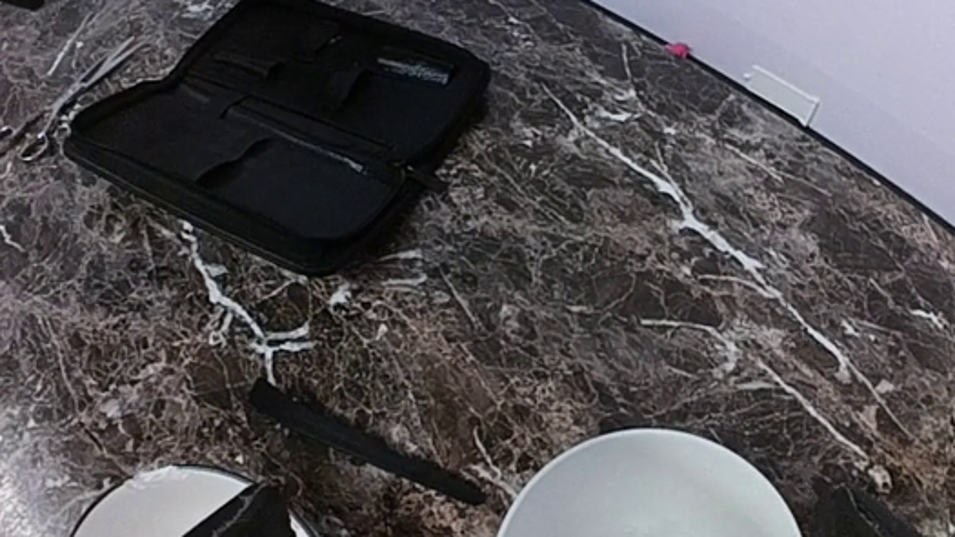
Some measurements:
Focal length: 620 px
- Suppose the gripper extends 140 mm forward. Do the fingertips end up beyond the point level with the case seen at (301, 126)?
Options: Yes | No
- No
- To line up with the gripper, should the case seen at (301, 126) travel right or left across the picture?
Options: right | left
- right
